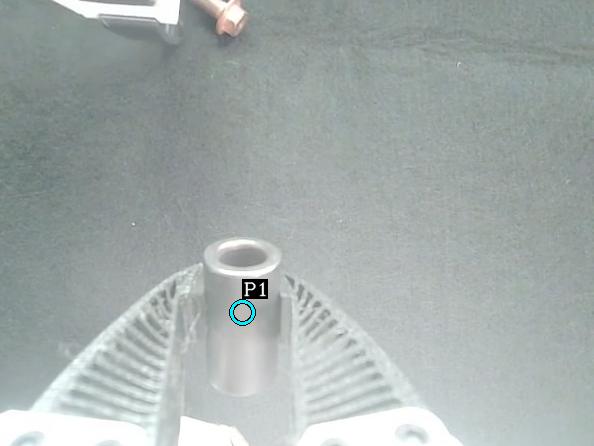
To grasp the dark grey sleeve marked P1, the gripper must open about 19 mm.
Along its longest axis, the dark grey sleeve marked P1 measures 42 mm.
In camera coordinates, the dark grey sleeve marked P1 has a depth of 119 mm.
